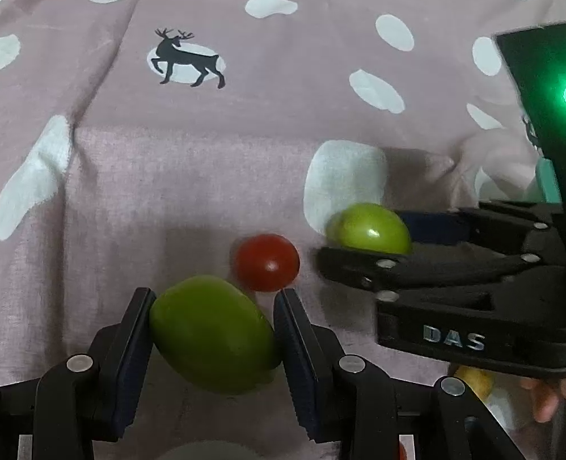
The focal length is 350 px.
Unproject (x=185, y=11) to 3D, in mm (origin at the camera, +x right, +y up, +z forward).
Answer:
(-101, 248, 329)

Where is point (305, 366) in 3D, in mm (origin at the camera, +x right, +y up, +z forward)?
(7, -35, 85)

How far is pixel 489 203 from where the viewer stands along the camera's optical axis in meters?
0.19

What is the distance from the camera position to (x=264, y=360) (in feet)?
0.32

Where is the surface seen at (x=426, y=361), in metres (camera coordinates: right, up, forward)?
(0.085, -0.075, 0.180)

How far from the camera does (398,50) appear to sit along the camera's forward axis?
43.6 cm

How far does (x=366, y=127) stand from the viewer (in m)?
0.29

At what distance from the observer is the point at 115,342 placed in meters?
0.08

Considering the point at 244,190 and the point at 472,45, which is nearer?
the point at 244,190

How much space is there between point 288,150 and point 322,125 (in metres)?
0.09

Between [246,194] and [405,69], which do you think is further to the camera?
[405,69]

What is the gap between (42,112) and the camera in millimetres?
183

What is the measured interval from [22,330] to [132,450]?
6.4 centimetres

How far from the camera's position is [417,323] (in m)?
0.11

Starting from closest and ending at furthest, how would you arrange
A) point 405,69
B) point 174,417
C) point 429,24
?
point 174,417 < point 405,69 < point 429,24

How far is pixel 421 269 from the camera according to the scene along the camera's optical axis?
0.13m

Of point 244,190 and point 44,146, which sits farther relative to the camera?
point 244,190

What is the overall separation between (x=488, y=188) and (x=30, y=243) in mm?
370

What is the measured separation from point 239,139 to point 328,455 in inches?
6.65

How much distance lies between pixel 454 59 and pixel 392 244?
47.8 centimetres

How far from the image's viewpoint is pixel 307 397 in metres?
0.08

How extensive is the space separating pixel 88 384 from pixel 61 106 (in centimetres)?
16.3

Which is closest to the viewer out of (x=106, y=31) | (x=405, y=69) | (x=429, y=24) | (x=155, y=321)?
(x=155, y=321)
